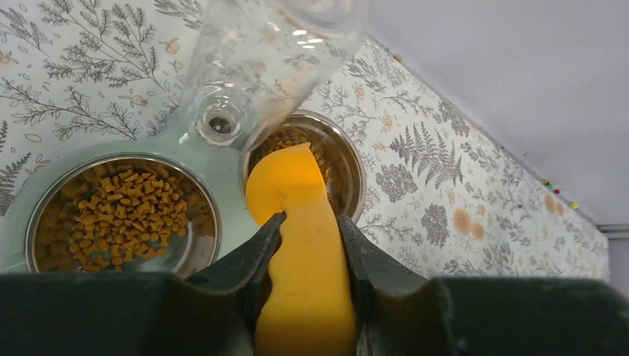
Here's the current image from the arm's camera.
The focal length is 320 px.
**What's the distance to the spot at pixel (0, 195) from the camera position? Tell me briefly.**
The spot at pixel (0, 195) sits 0.231 meters from the camera.

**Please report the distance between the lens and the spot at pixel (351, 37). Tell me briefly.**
Looking through the camera, the spot at pixel (351, 37) is about 0.140 meters away.

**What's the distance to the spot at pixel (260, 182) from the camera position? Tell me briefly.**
The distance from the camera to the spot at pixel (260, 182) is 0.179 meters.

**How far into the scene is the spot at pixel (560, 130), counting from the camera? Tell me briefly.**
The estimated depth of the spot at pixel (560, 130) from the camera is 0.546 meters.

